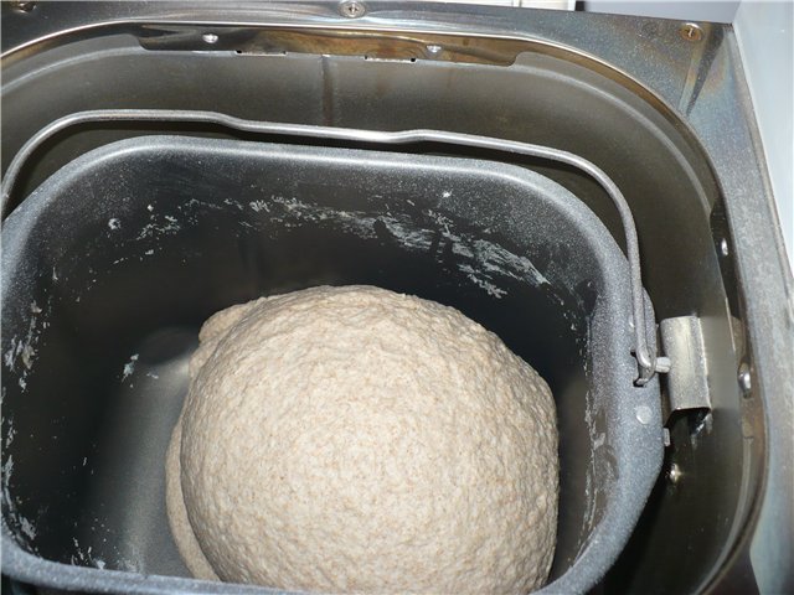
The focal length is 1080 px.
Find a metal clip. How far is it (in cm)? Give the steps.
Pixel: (685, 365)
Edge pixels: (682, 316), (687, 409)
Apparent size = sqrt((687 - 682)^2 + (409 - 316)^2) = 93 px
True size: about 2.7 cm
Depth = focal length * true size / apparent size = 1080 * 2.7 / 93 = 31.4 cm
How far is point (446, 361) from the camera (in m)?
0.323
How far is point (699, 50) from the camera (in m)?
0.329
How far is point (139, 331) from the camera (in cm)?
37.1
